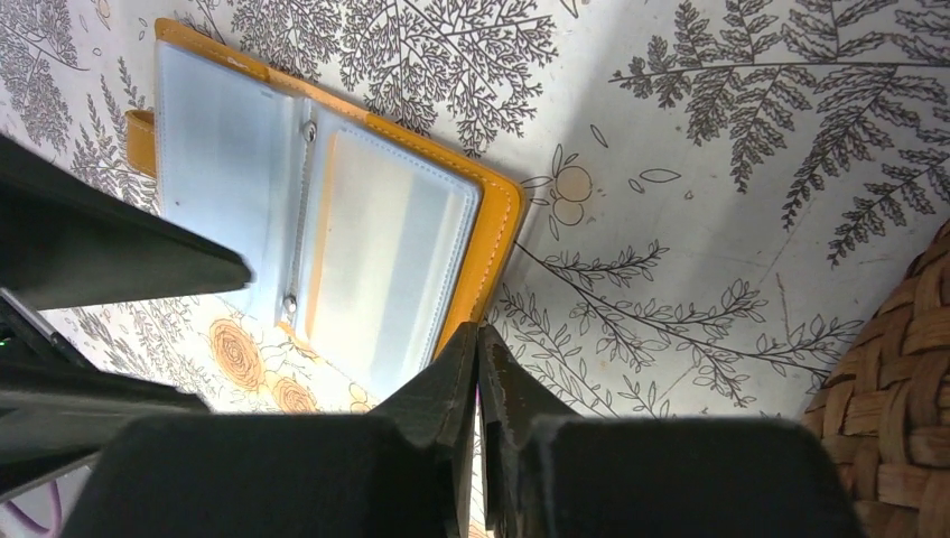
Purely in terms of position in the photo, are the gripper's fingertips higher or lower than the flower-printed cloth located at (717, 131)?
In the photo, the gripper's fingertips appear lower than the flower-printed cloth located at (717, 131).

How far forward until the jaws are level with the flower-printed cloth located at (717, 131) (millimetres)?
14 mm in the pointing direction.

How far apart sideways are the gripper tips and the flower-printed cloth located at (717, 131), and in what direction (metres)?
My estimate is 0.055 m right.

